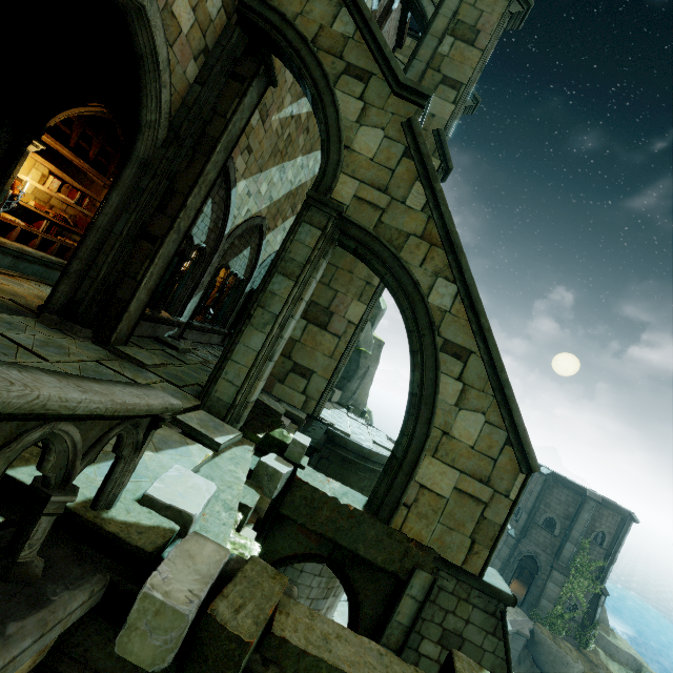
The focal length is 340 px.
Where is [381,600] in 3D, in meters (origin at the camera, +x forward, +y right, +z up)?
(6.30, 0.84, -4.95)

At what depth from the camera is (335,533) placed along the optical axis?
627cm

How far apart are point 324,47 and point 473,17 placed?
8.19 metres

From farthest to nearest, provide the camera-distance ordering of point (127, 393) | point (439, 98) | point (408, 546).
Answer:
point (439, 98) > point (408, 546) > point (127, 393)

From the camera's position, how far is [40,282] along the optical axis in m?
9.61

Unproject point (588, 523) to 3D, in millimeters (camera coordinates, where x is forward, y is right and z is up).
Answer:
(24000, 17962, -13312)

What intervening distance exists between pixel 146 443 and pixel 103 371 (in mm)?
3647

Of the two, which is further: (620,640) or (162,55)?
(620,640)

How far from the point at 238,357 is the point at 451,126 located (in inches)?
414

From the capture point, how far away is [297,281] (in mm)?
6477

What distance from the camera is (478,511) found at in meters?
6.29

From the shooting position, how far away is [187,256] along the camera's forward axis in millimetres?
9633

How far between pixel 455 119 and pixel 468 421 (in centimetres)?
1024

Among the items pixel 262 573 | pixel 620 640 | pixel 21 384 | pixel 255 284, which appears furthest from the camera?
pixel 620 640

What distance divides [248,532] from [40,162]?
10.0 m

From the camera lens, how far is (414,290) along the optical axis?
661 centimetres

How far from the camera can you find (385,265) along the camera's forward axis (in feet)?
22.0

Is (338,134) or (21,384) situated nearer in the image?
(21,384)

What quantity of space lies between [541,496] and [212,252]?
1159 inches

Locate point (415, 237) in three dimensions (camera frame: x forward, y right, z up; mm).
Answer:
(6629, 1564, 1958)

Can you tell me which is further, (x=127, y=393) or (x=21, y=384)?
(x=127, y=393)

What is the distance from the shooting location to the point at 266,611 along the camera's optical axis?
2.44m

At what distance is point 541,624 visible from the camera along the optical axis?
2278 cm
